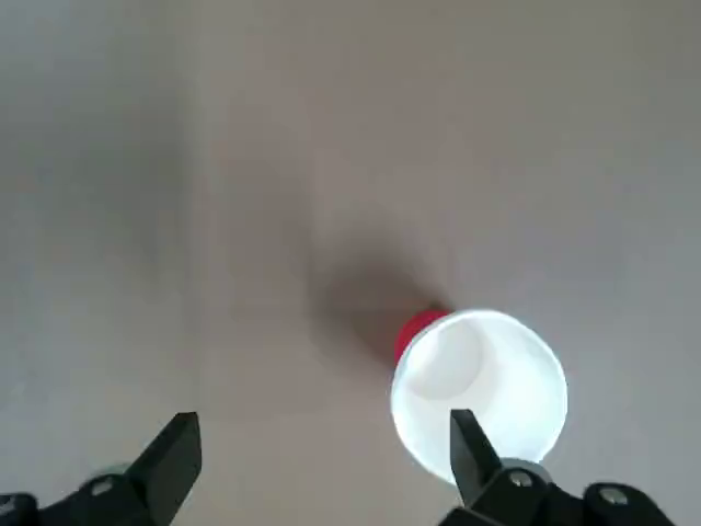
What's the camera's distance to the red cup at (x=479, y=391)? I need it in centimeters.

24.5

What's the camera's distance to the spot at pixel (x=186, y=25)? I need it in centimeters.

25.3

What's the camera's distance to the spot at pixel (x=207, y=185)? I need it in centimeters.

25.5

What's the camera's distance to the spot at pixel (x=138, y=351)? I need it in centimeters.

25.7

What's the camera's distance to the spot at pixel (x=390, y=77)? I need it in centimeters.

25.6

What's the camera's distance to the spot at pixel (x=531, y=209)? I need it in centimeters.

25.9

